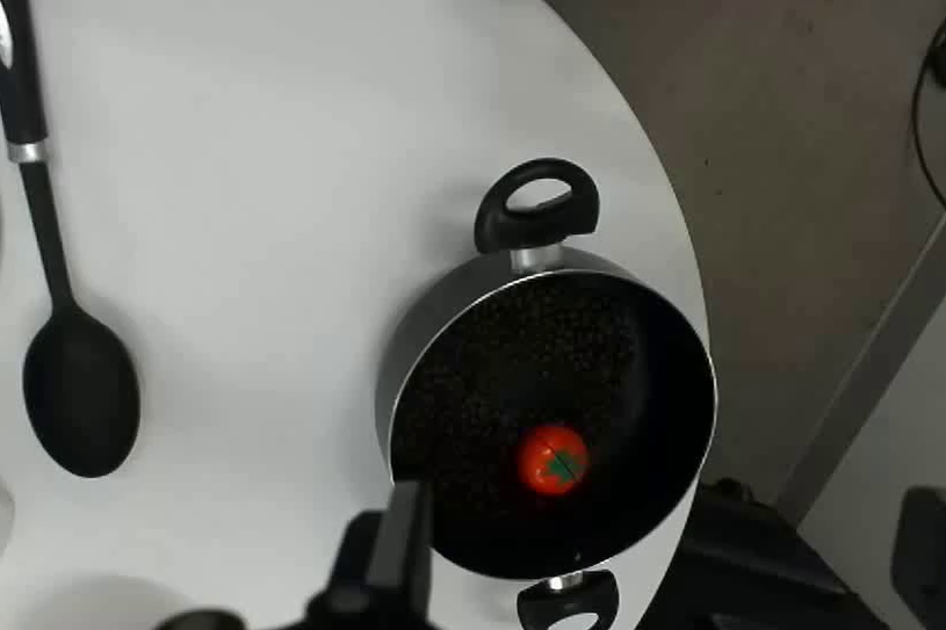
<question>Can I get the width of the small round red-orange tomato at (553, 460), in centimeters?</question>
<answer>about 5.9 centimeters</answer>
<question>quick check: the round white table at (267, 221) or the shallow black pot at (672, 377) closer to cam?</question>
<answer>the round white table</answer>
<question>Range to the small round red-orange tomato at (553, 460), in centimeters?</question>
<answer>about 68.8 centimeters</answer>
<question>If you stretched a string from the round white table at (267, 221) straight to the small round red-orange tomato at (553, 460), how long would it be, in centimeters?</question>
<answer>about 28.3 centimeters</answer>
